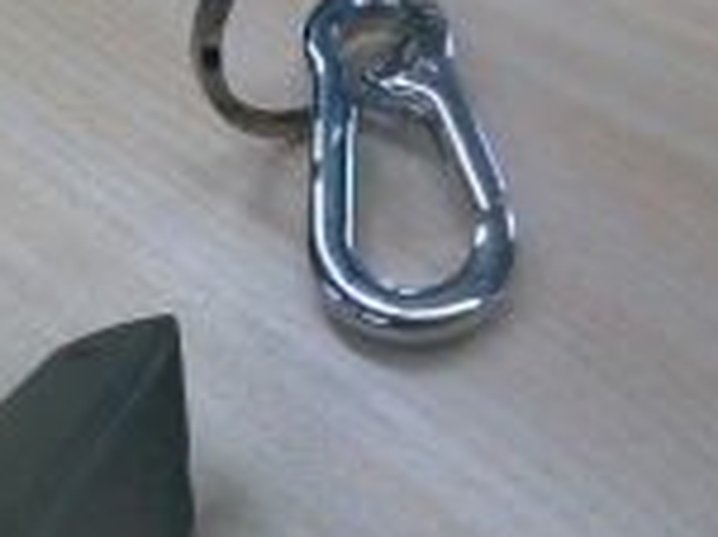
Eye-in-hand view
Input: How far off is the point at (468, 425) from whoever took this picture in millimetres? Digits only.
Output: 111
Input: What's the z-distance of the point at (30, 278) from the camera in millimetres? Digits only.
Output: 126
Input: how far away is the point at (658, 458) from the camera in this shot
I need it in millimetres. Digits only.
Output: 107
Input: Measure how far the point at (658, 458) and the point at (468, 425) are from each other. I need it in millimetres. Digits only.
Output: 21
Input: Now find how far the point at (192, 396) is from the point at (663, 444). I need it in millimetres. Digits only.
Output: 52
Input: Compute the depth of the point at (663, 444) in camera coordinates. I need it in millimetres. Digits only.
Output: 107
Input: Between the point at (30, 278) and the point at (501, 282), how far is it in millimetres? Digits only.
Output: 56
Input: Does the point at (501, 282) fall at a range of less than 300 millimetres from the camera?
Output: Yes.
